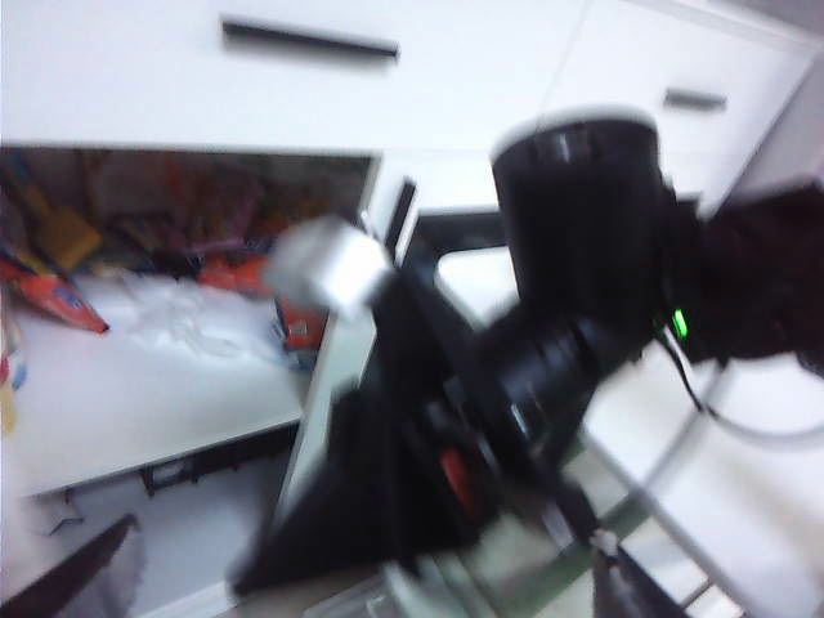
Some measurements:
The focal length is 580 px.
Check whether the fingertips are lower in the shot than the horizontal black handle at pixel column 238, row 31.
yes

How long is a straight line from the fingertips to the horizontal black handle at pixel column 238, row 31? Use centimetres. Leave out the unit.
41.1

